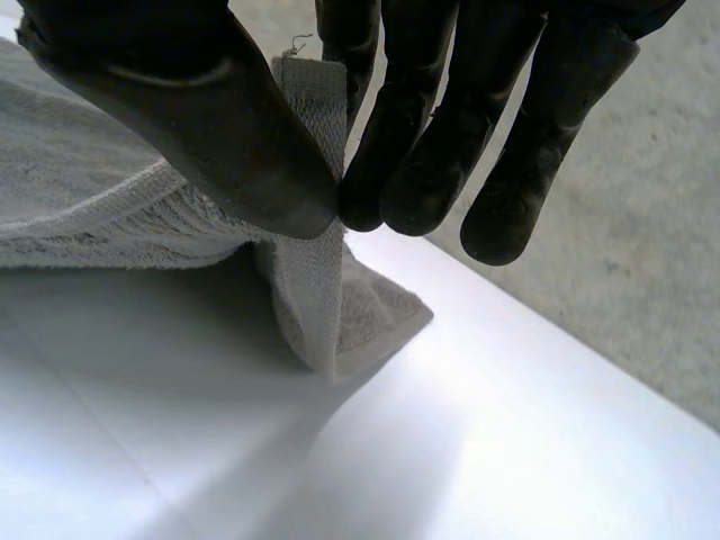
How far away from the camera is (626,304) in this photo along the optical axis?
1.871 ft

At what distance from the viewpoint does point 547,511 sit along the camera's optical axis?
10.76 inches

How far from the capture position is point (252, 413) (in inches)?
9.52

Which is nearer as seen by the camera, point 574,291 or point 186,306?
point 186,306

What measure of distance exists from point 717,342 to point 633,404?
0.142 meters

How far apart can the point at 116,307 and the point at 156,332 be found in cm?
3.0

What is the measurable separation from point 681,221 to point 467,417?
0.405 meters

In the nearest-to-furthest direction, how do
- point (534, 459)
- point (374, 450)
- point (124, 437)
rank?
point (124, 437), point (374, 450), point (534, 459)

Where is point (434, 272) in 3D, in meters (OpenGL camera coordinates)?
(0.103, -0.009, -0.580)

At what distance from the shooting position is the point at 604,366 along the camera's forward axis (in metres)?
0.566

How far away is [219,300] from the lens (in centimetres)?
31.4

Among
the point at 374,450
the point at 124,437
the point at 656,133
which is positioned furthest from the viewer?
the point at 656,133

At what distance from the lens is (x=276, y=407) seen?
25.3 cm

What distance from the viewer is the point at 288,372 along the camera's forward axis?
281 millimetres

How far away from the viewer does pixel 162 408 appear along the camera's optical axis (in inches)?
8.68

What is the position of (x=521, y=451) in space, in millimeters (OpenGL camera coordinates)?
(119, -133, -316)

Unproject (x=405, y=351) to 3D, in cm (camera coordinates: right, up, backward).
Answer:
(4.2, -7.2, -37.5)

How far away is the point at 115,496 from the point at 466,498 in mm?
182

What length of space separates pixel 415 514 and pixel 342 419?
0.066 meters

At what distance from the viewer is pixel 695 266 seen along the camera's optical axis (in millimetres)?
528

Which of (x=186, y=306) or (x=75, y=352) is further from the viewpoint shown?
(x=186, y=306)

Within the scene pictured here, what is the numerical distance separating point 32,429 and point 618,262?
24.12 inches

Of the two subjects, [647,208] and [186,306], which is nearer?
[186,306]
